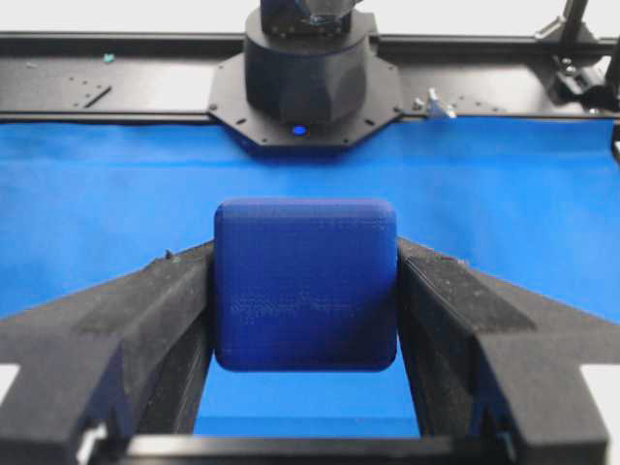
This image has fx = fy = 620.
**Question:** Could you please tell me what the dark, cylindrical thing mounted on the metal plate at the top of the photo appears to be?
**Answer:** The base of a robot arm

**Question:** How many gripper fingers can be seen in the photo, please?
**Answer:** There are two gripper fingers.

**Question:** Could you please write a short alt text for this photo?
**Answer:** Gripper holding an object above a tabletop

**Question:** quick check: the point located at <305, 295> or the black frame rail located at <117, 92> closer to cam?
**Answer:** the point located at <305, 295>

